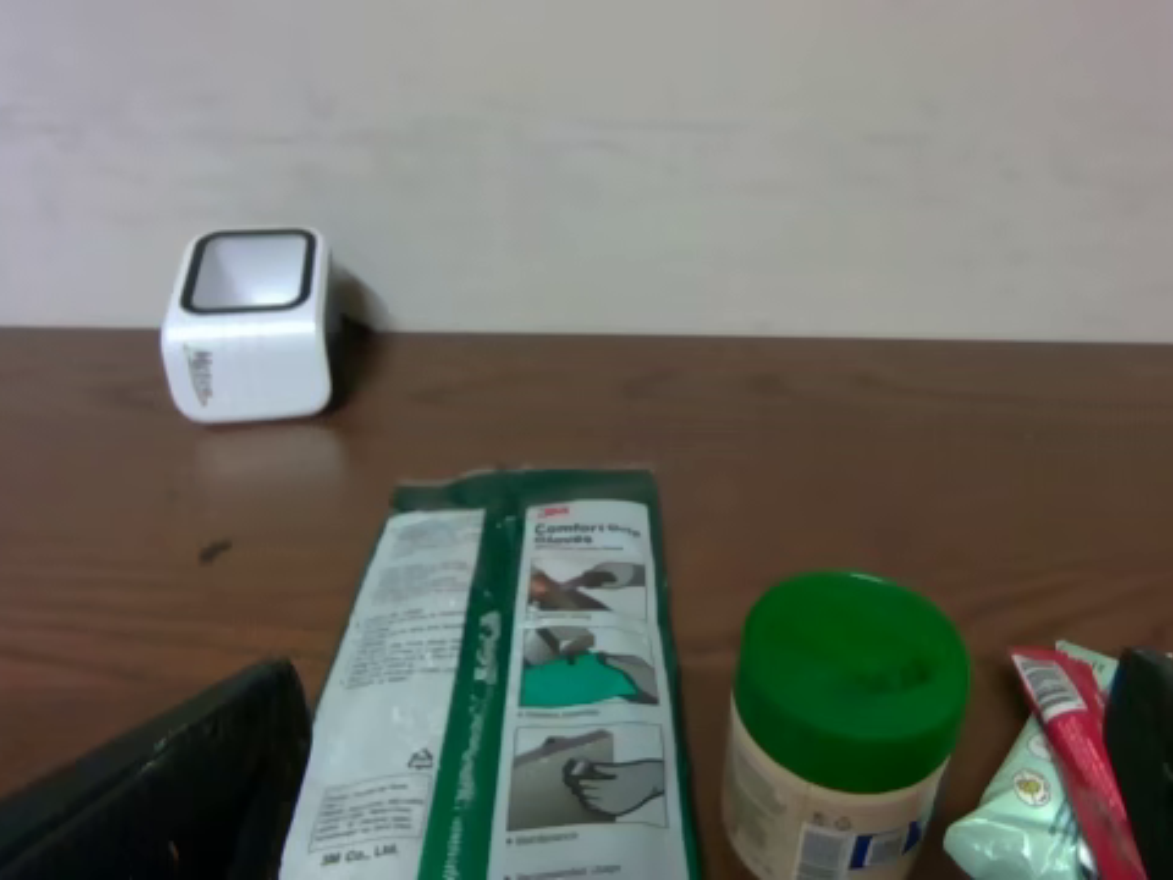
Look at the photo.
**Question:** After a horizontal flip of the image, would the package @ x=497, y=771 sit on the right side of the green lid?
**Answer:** Yes

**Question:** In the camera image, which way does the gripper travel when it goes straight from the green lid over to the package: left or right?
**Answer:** Left

